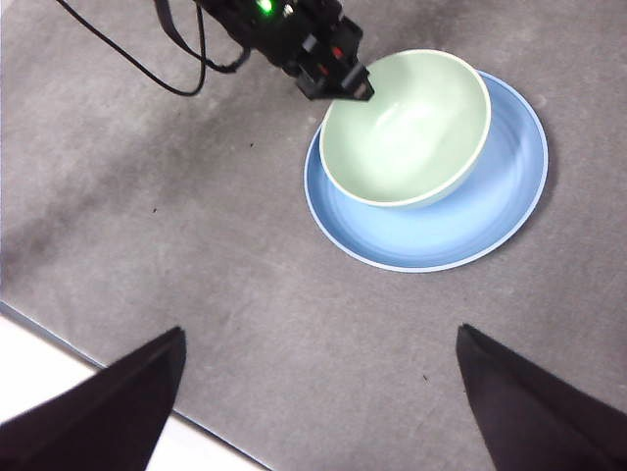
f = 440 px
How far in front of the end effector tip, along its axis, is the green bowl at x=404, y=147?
0.295m forward.
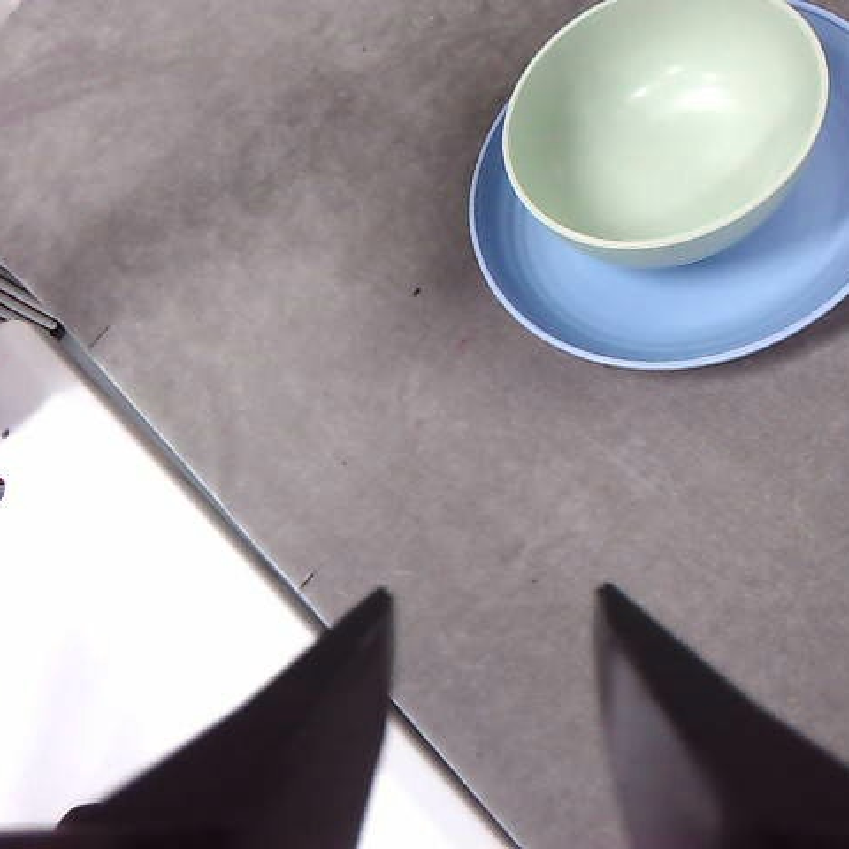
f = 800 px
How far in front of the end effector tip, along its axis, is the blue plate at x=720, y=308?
0.250m forward.
